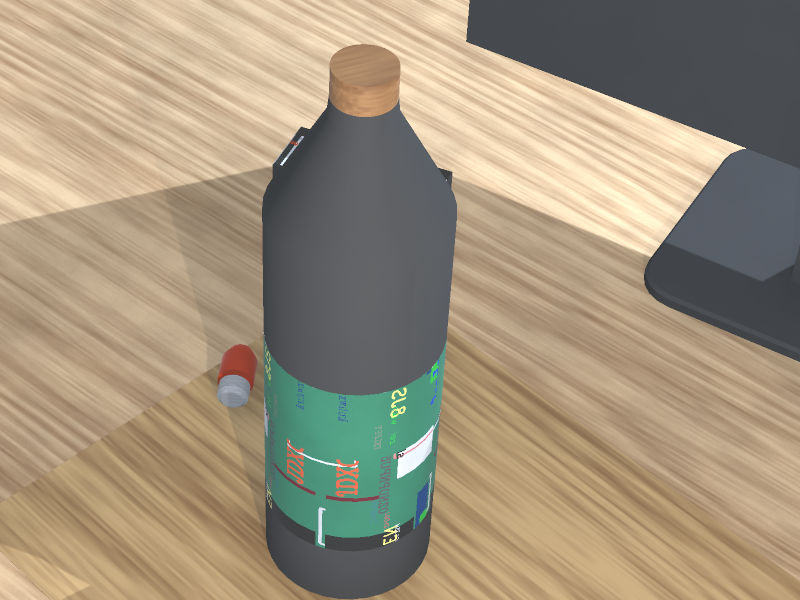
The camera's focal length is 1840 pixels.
Give the range difference of the surface at (547, 0) relative to the bottle at (354, 338). Give it in centimetres. Just the number.
31.3
Give the range difference of the surface at (256, 238) relative to the surface at (20, 579). Give it in centimetres. Just the number.
19.9
Give an estimate of the distance between the bottle at (354, 338) and the surface at (313, 577). Give it in centimetres. Just the number.
18.0
